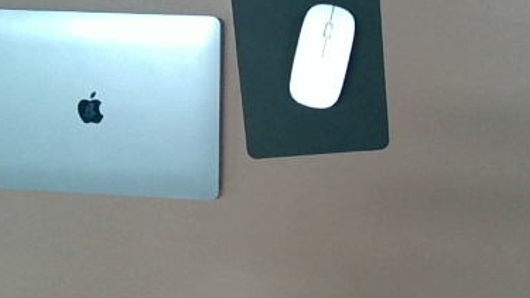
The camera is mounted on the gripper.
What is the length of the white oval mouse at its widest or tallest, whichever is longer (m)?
Approximately 0.112 m.
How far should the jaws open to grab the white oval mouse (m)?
Approximately 0.058 m.
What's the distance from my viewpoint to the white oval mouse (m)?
Approximately 0.594 m.
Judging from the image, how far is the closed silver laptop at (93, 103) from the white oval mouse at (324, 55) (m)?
Approximately 0.271 m.
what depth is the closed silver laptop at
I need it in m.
Approximately 0.631 m.
